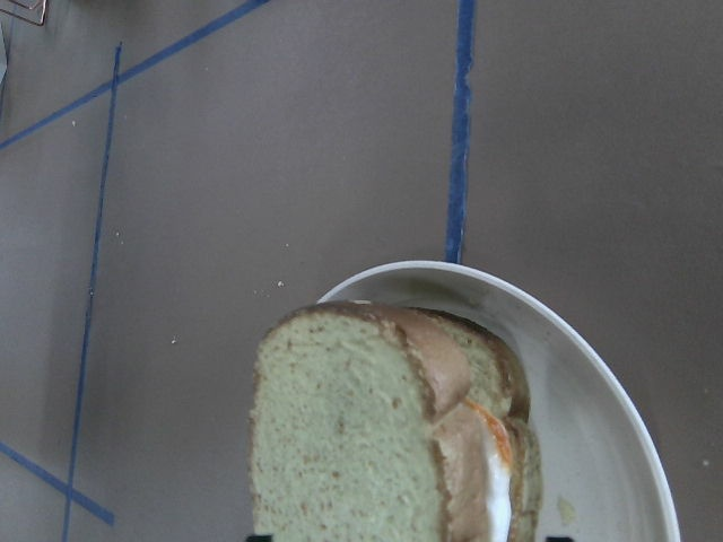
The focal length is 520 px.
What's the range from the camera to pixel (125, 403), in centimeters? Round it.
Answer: 44 cm
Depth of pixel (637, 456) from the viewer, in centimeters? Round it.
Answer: 17 cm
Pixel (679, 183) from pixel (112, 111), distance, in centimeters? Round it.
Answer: 51 cm
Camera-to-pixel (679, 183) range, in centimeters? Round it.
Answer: 19 cm
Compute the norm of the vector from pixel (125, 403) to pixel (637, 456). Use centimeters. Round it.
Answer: 40 cm
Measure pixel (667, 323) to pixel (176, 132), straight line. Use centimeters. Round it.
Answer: 38 cm
